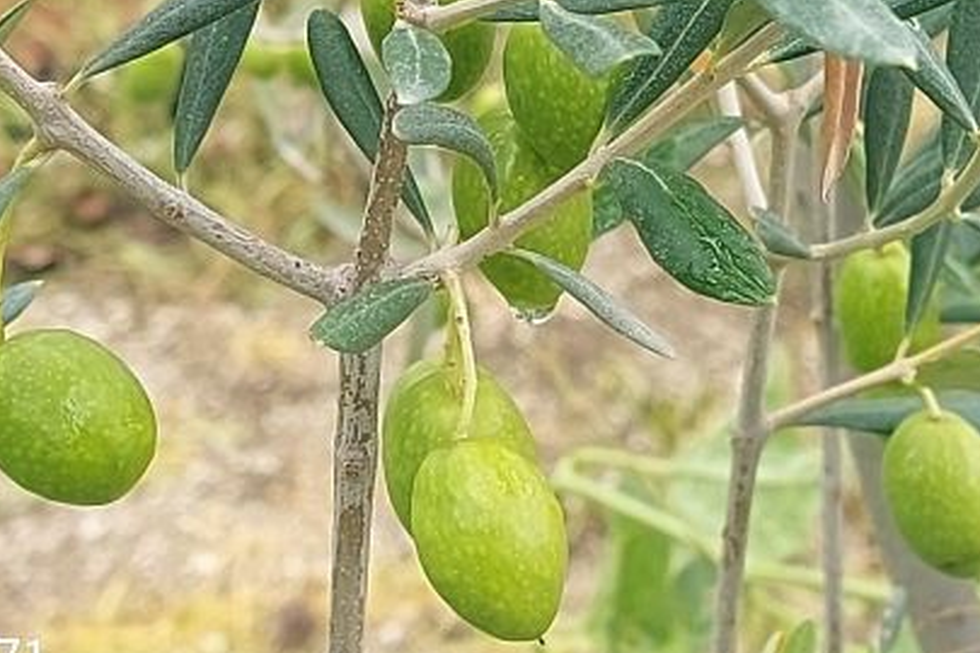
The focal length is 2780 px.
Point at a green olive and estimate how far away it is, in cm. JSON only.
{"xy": [538, 238], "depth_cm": 31.7}
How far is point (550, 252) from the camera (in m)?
0.318
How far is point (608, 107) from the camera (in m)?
0.310
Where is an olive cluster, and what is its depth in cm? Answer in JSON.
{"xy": [511, 126], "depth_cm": 33.2}
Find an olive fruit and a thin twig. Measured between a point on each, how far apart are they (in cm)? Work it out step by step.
Olive fruit: at (492, 538), depth ~ 29.0 cm
Thin twig: at (746, 477), depth ~ 42.0 cm
Gap across the image ~ 4.1 cm
Depth gap = 42.0 - 29.0 = 13.0 cm
Distance = sqrt(gap across the image**2 + depth gap**2) = sqrt(4.1**2 + 13.0**2) = 13.6 cm
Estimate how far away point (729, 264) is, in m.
0.307
